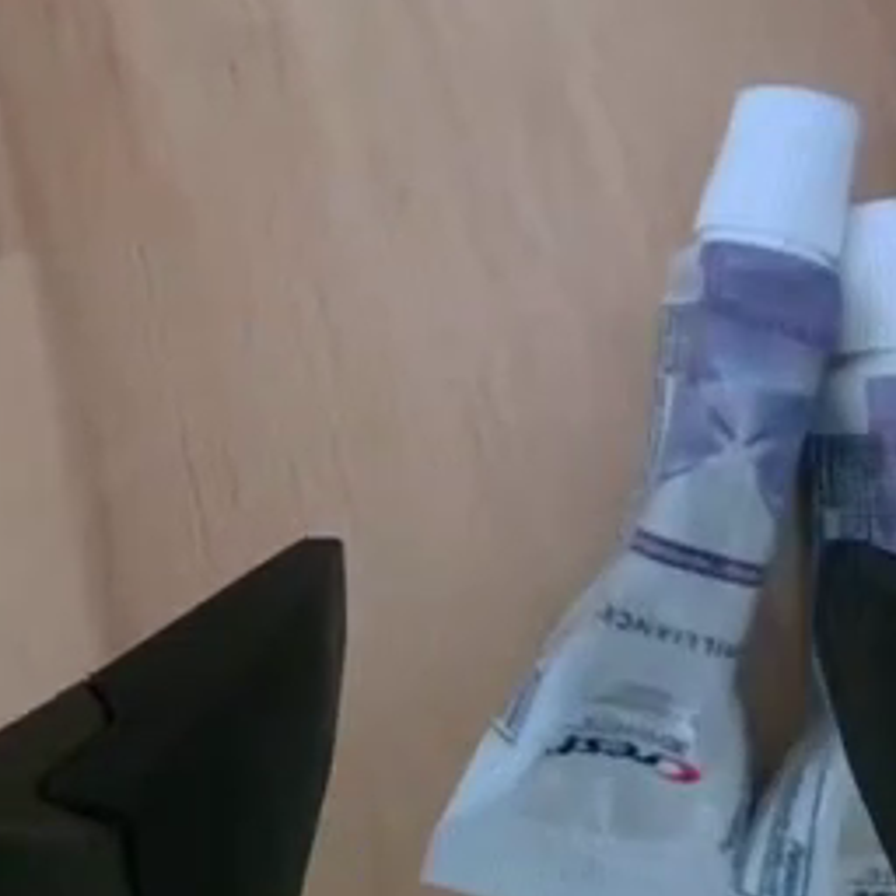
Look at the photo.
Compute the depth of the small white-capped toothpaste tube at (x=589, y=827) in camera coordinates. Answer in a sentence.
The distance from the camera to the small white-capped toothpaste tube at (x=589, y=827) is 5.2 in.
Jaw opening for the white cap at (x=775, y=201)? Answer in a sentence.
The width of the white cap at (x=775, y=201) is 0.6 in.
camera to the white cap at (x=775, y=201) distance pls
Answer in a sentence.
The estimated depth of the white cap at (x=775, y=201) from the camera is 5.1 in.
From the white cap at (x=775, y=201), how far is the small white-capped toothpaste tube at (x=589, y=827)? Answer in a sentence.
The real-world distance between the white cap at (x=775, y=201) and the small white-capped toothpaste tube at (x=589, y=827) is approximately 3.0 in.
